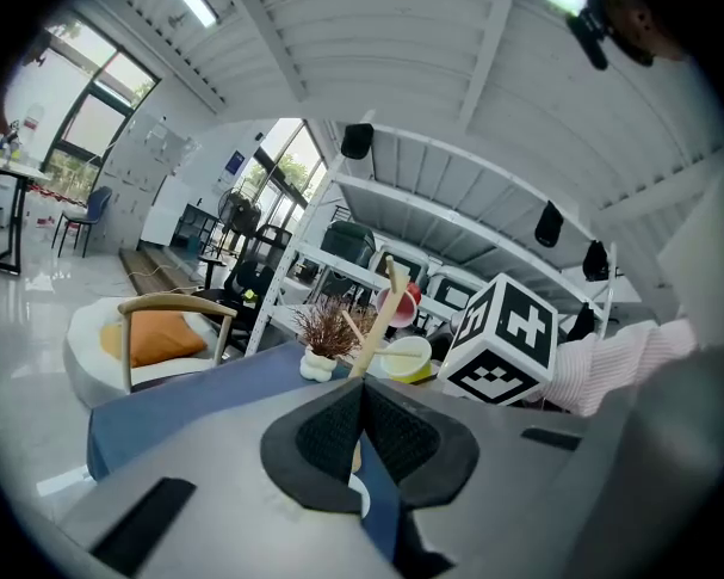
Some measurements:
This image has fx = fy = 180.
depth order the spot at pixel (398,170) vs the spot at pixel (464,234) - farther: spot at pixel (398,170)
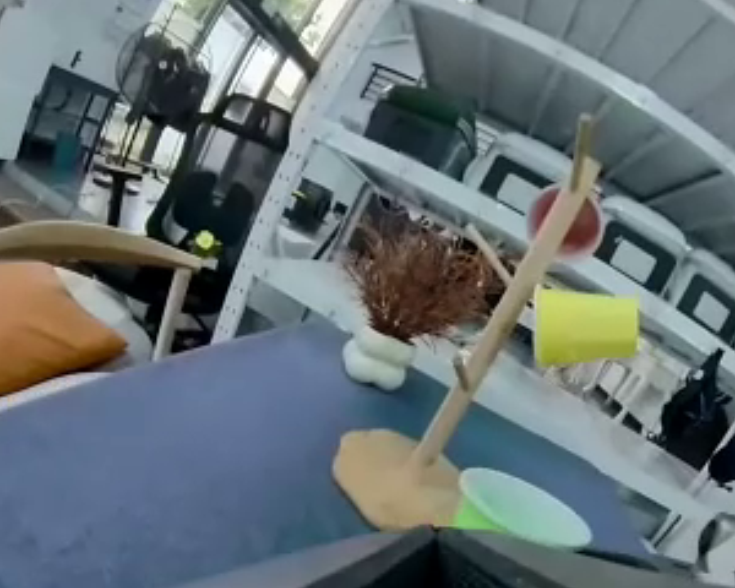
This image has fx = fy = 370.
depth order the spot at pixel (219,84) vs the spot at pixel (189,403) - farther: spot at pixel (219,84)
